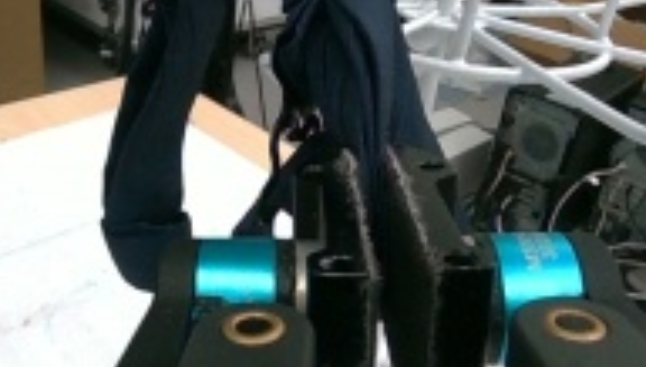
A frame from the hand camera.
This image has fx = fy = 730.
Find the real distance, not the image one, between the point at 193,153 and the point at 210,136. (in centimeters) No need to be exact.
Roughly 4 centimeters.

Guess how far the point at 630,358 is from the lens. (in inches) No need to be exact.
Roughly 3 inches.

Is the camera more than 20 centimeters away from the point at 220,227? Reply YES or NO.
YES.

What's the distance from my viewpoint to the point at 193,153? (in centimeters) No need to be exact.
Roughly 56 centimeters.

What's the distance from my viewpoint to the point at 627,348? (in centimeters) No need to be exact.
Roughly 7 centimeters.

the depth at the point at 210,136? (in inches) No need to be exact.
Roughly 23 inches.

